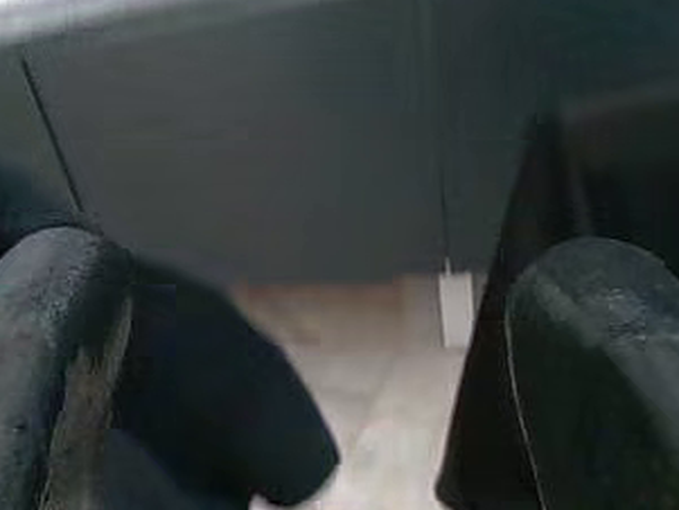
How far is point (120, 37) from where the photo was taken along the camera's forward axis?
15.6cm

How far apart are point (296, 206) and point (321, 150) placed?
0.224ft

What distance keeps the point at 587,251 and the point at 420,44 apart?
689mm

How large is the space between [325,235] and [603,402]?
815 millimetres

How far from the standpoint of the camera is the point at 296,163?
2.769 ft

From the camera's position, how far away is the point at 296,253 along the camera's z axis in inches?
35.82

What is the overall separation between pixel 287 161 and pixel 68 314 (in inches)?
30.34

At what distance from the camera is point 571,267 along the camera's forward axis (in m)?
0.09

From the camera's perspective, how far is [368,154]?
834 mm

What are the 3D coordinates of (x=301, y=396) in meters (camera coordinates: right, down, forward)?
(-0.009, 0.031, 0.199)

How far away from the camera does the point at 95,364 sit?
0.08 m

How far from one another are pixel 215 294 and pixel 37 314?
0.351 feet

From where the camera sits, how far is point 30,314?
0.07 metres

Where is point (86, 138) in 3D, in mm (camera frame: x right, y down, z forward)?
(-238, -110, 833)

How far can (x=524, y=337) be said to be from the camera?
0.321 feet

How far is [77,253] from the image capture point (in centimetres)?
9.0

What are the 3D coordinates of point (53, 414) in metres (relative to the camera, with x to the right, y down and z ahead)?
(-0.022, 0.012, 0.067)
